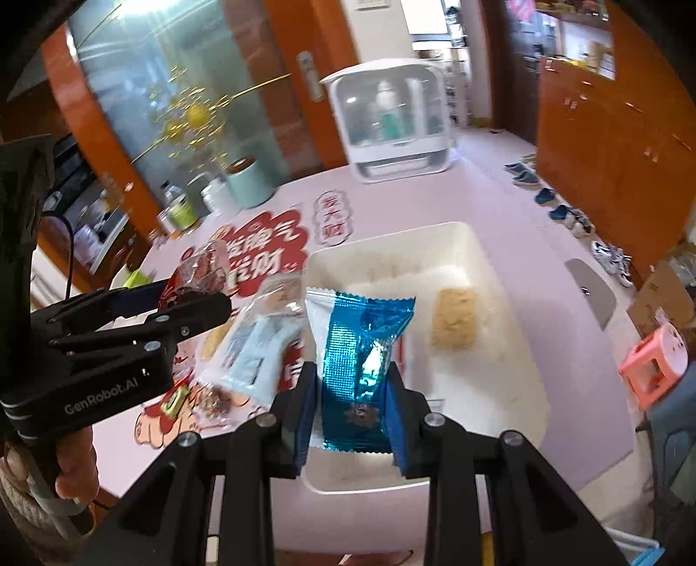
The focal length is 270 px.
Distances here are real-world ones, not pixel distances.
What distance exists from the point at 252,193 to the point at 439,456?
0.77m

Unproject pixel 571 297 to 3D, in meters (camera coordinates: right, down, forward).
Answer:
(0.364, -0.004, 0.322)

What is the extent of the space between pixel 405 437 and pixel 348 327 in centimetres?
5.3

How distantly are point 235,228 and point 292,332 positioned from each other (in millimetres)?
443

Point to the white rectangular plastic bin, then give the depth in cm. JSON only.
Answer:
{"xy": [496, 345], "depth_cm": 31.0}

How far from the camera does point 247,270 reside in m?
0.55

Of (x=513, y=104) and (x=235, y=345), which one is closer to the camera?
(x=235, y=345)

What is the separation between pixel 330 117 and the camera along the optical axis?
62.8 centimetres

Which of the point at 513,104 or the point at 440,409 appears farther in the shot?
the point at 513,104

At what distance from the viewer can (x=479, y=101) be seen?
2180mm

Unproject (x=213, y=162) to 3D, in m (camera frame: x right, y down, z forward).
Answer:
(-0.432, -0.438, 0.688)

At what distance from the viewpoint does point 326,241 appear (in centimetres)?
53.5

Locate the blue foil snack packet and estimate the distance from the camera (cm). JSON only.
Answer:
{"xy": [361, 348], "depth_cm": 10.9}

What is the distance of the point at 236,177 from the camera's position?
2.079ft

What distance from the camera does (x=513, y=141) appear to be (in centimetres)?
206.5

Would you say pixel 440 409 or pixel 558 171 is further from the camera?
pixel 558 171

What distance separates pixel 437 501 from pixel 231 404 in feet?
1.31

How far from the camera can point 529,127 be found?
1.90 m

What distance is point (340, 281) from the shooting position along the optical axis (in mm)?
430
